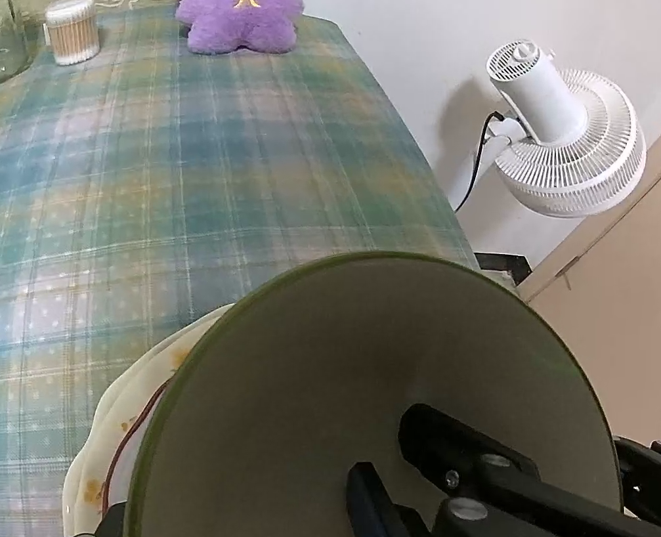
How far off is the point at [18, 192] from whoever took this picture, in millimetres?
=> 233 millimetres
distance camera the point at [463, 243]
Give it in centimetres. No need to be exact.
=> 30 centimetres
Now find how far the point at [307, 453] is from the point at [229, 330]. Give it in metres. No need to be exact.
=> 0.05 metres
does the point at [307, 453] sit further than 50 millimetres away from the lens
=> Yes
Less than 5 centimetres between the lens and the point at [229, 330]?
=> No
